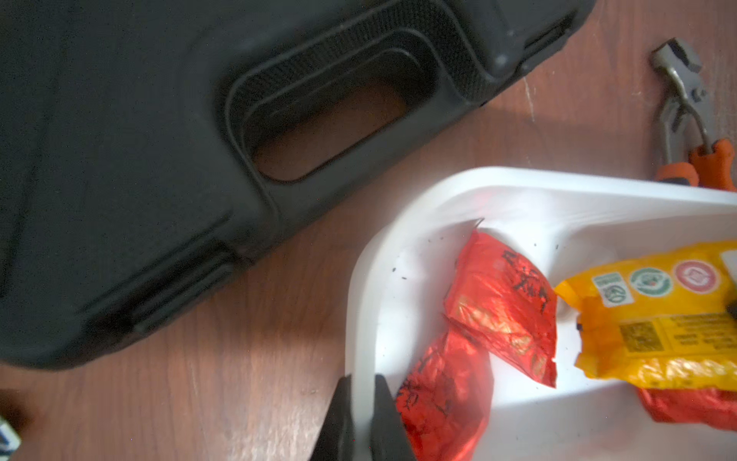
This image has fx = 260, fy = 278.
Fingertips to the white plastic storage box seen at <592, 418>, what's the distance? (Unit: cm) Roughly is fine. Tell me briefly. -> It measures 19cm.
What's the horizontal offset of the black case seen at <147, 92> from the tool tip in this view? (Unit: cm) Roughly is fine. Tell me briefly. -> Roughly 6cm to the left.
Is the black case seen at <147, 92> higher or lower than the gripper's aim point in the wrist camera, and by what distance? (Unit: cm) Roughly is fine. Tell me briefly. -> 9cm up in the tool frame.
i need the depth for the black case seen at <147, 92>
(Unit: cm) Roughly is fine. Tell me briefly. -> It's about 7cm away.
